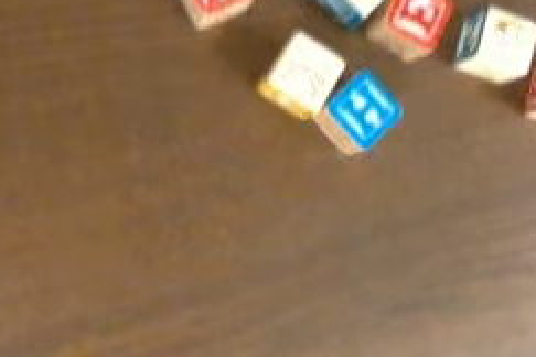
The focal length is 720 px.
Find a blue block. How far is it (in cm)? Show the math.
Position in the image: (365, 109)
Endpoints: (344, 88), (386, 130)
Size in the image = √((386 - 344)² + (130 - 88)²) = 59 px
Actual size ≈ 3.0 cm
Distance from the camera = focal length · actual size / size in the image = 720 · 3.0 / 59 = 36.6 cm
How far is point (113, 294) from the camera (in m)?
0.35
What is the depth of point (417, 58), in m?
0.41
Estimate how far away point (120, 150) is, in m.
0.37
